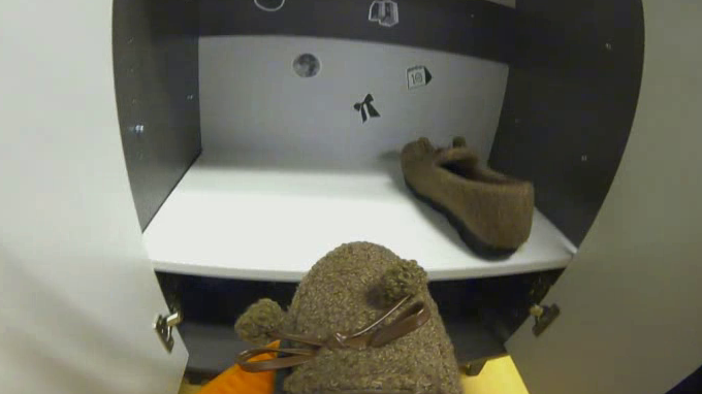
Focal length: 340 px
How far from the camera would you say the surface at (106, 204) is, in centimetres?
=> 18.2 centimeters
How far from the camera would you say the surface at (456, 216) is, in centimetres?
=> 33.5 centimeters
How far from the camera would you say the fuzzy brown shoe seen at (362, 324) is, in centimetres?
=> 11.8 centimeters
How far from the camera would you say the surface at (184, 242) is, in centimetres?
=> 27.2 centimeters
How far from the camera would you say the surface at (258, 234) is, in centimetres?
=> 30.1 centimeters
How far from the camera would you say the surface at (555, 243) is, in centimetres?
=> 33.7 centimeters
please estimate depth for the surface at (90, 204)
Give it in centimetres.
=> 16.1 centimeters
